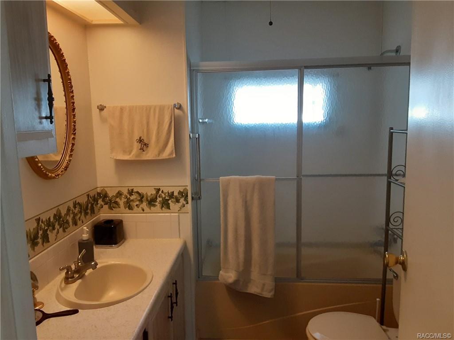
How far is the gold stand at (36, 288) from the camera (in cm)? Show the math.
Endpoints: (32, 271), (39, 308)
Actual size ≈ 15.5 cm
Size in the image = √((39 - 32)² + (308 - 271)²) = 38 px
Focal length ≈ 350 px
Distance = focal length · actual size / size in the image = 350 · 15.5 / 38 = 142.8 cm
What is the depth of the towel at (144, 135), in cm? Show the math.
Endpoints: (108, 132), (174, 132)
Actual size ≈ 38.5 cm
Size in the image = 174 - 108 = 66 px
Distance = focal length · actual size / size in the image = 350 · 38.5 / 66 = 204.2 cm
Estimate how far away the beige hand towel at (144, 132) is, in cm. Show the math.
Endpoints: (108, 132), (174, 132)
Actual size ≈ 38.5 cm
Size in the image = 174 - 108 = 66 px
Distance = focal length · actual size / size in the image = 350 · 38.5 / 66 = 204.2 cm
